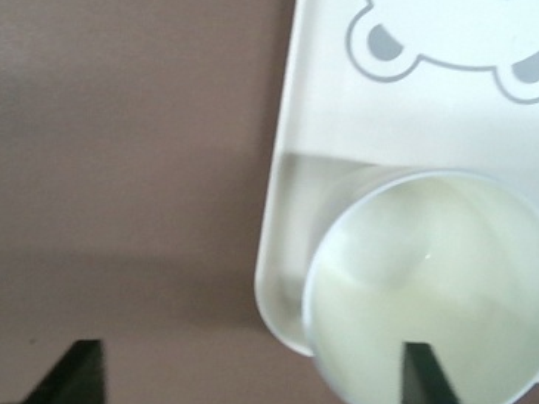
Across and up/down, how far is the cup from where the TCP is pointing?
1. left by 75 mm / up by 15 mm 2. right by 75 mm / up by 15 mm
2
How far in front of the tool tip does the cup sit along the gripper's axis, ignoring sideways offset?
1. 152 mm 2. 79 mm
2
